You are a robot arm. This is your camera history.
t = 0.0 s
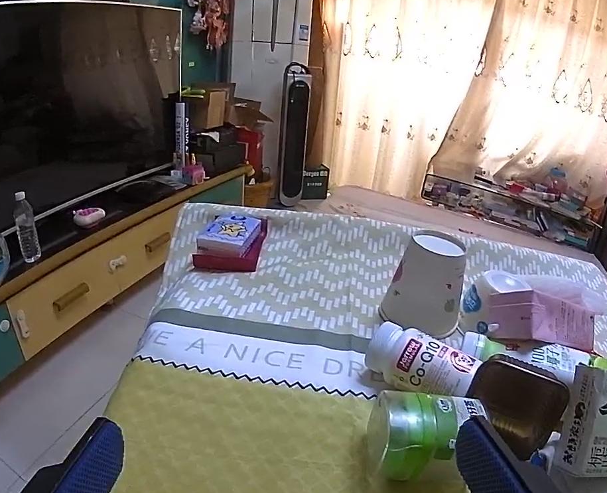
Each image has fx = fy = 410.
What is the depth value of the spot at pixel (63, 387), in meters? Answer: 1.12
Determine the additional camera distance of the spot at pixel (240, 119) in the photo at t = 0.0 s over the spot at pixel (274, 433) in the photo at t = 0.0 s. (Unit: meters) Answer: 2.04
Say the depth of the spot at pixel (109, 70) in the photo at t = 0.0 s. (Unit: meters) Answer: 1.49
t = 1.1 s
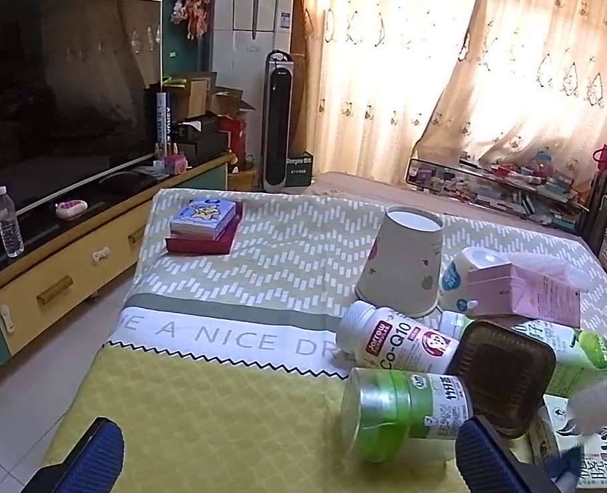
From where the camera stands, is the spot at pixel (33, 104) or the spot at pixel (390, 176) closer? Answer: spot at pixel (33, 104)
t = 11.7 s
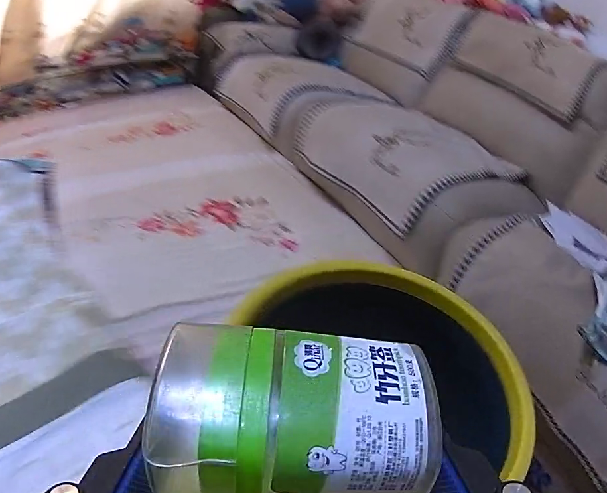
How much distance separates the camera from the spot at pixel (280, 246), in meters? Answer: 1.13
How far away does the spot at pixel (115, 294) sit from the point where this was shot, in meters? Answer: 0.89
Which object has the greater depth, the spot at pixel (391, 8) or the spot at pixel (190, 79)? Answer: spot at pixel (190, 79)
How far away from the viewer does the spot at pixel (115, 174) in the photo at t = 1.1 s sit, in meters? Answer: 1.74
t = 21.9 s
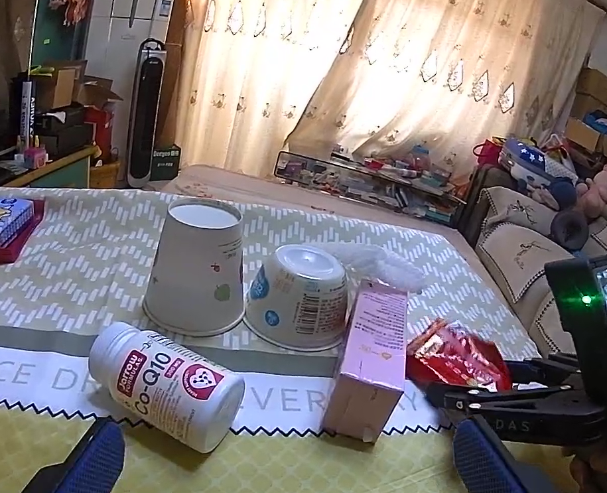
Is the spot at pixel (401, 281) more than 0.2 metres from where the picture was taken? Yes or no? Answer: yes
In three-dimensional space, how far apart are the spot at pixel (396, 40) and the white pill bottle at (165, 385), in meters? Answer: 2.89
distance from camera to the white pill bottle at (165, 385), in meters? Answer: 0.18
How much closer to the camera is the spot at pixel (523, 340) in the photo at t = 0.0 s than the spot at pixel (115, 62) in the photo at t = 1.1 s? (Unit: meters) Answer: 1.29
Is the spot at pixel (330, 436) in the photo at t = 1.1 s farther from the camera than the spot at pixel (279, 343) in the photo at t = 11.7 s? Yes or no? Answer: yes
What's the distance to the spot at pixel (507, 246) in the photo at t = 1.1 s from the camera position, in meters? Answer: 0.51
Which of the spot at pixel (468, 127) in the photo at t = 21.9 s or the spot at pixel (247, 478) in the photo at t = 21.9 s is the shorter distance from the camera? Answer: spot at pixel (247, 478) in the photo at t = 21.9 s
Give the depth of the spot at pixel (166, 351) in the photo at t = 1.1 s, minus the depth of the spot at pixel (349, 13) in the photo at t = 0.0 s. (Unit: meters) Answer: -2.31
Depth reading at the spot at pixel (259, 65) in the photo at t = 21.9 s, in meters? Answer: 2.64
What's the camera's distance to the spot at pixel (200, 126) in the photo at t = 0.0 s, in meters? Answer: 2.02
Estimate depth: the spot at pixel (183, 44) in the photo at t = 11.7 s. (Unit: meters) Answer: 2.29
